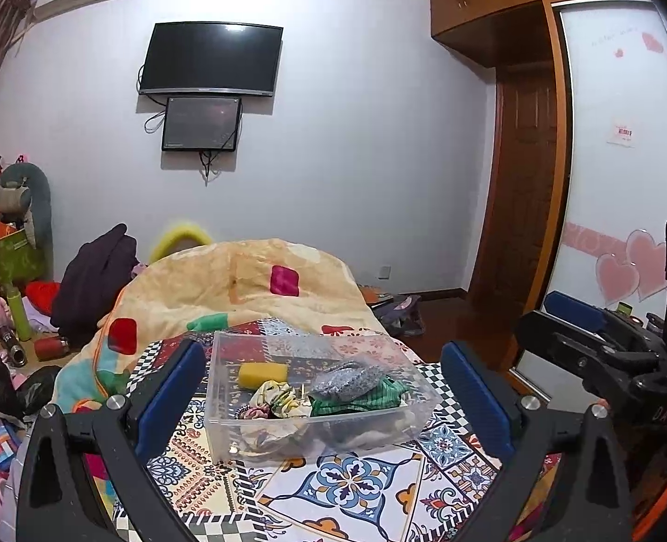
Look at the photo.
In the depth comparison of the yellow sponge at (262, 374) and the floral scrunchie at (273, 397), the closer one is the floral scrunchie.
In the depth comparison of the patterned bedspread at (352, 486) and the rumpled beige quilt at (231, 286), the closer one is the patterned bedspread.
In the depth comparison of pixel (475, 203) and pixel (377, 222), the closer one is pixel (377, 222).
In the depth comparison of pixel (433, 134) and pixel (329, 142), the closer one is pixel (329, 142).
